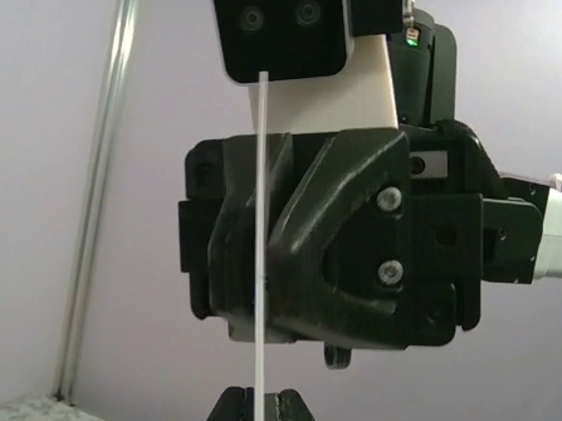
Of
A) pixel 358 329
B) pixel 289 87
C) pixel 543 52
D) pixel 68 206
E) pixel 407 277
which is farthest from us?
pixel 68 206

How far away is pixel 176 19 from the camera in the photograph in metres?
0.935

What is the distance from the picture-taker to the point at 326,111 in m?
0.183

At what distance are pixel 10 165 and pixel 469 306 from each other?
76.8 centimetres

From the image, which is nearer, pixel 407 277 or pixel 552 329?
pixel 407 277

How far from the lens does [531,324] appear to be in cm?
76.7

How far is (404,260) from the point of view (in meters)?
0.159

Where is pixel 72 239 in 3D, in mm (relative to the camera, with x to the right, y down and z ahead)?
(-373, 51, 949)

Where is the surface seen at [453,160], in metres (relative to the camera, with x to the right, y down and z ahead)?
(0.057, -0.017, 0.186)

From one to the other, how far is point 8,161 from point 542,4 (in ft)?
2.572

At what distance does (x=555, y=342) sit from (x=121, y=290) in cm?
69.4

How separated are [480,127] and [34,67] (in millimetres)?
654

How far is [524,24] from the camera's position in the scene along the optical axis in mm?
766

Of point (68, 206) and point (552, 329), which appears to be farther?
point (68, 206)

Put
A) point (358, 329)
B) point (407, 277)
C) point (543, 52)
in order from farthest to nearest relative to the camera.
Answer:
point (543, 52) > point (407, 277) > point (358, 329)

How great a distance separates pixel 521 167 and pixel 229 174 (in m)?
0.707

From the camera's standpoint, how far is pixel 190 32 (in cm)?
92.8

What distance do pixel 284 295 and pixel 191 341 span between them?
85.0 cm

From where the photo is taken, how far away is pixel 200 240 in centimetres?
18.7

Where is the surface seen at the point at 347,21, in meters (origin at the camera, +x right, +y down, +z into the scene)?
(0.020, -0.058, 0.170)

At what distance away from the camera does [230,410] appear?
8.0 centimetres

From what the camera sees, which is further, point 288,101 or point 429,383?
point 429,383

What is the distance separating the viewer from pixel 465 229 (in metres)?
0.180
